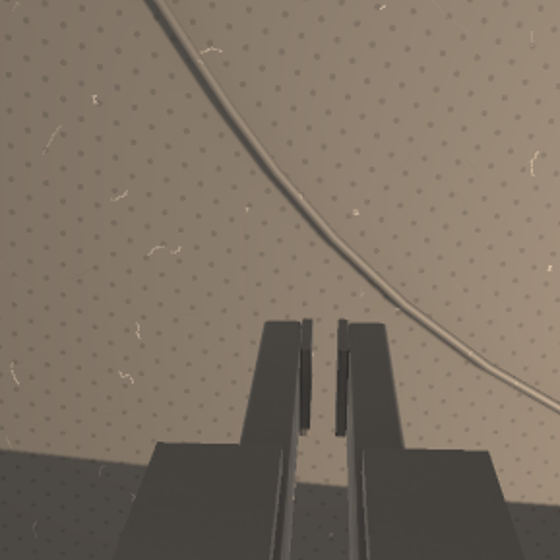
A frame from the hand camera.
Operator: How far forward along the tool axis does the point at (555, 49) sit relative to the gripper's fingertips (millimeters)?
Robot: 130 mm more.
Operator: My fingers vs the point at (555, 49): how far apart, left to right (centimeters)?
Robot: About 8.2 cm to the right, I think.
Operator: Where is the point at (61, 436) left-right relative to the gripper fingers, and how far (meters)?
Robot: I'd say 0.114 m to the left.
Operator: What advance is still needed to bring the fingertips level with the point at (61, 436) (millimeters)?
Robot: 116 mm forward.
